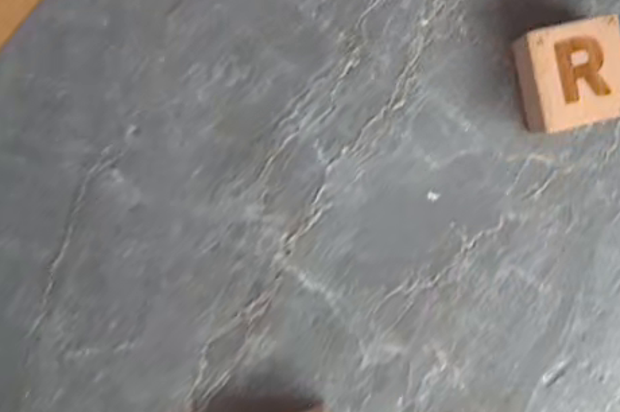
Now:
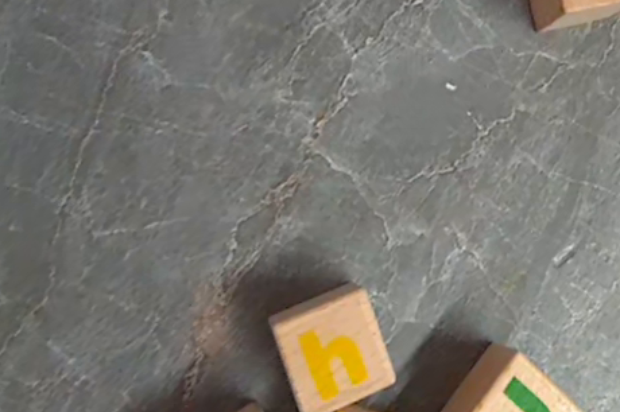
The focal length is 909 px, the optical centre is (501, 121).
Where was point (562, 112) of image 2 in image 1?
[557, 220]
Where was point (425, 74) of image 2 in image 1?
[405, 184]
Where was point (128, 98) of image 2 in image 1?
[97, 219]
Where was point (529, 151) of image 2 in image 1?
[517, 263]
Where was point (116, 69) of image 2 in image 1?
[85, 189]
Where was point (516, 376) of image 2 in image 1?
out of view
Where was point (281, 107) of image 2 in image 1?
[251, 222]
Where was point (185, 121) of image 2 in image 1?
[154, 241]
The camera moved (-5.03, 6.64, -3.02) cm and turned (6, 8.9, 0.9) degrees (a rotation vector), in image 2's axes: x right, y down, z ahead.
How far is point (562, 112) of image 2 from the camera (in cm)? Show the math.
Same point in image 1: (557, 220)
Lens distortion: small, but non-square pixels can throw off triangulation
Estimated depth ≈ 33.2 cm
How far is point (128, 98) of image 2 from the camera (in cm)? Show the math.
Same point in image 1: (97, 219)
Lens distortion: small, but non-square pixels can throw off triangulation
Estimated depth ≈ 28.8 cm
